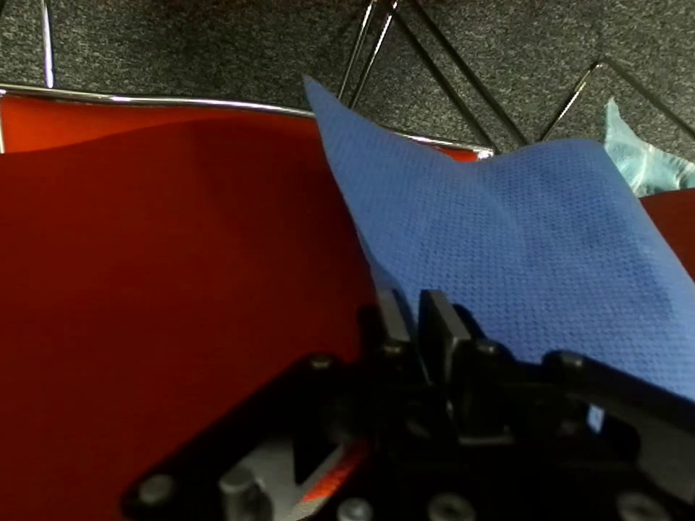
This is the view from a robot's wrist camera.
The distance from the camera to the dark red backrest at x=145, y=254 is 0.230 m.
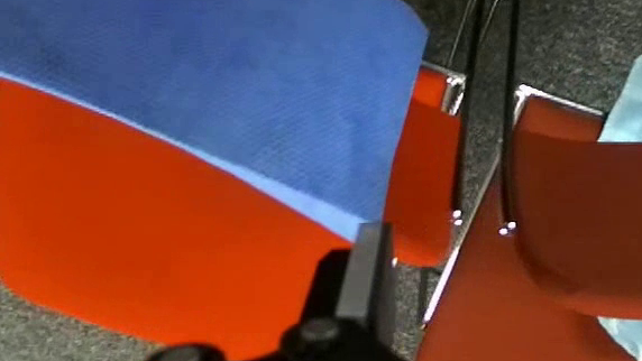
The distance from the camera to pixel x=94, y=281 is 0.904 m.
